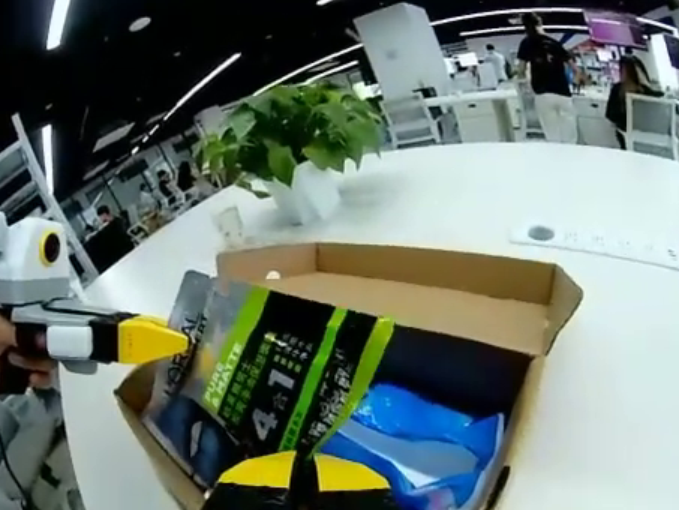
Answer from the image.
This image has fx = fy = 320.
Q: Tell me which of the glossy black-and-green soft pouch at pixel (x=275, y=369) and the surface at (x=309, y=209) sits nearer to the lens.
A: The closer one is the glossy black-and-green soft pouch at pixel (x=275, y=369).
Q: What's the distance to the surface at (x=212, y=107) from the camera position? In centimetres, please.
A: Its depth is about 551.4 cm.
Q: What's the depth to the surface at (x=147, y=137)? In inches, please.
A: The surface at (x=147, y=137) sits about 199.3 in away.
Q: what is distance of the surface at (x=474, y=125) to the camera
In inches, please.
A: I'd estimate 103.7 in.
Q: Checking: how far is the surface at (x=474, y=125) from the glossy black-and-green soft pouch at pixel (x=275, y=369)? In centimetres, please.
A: approx 310.9 cm
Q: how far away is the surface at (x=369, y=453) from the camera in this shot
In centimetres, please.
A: About 14.4 cm.
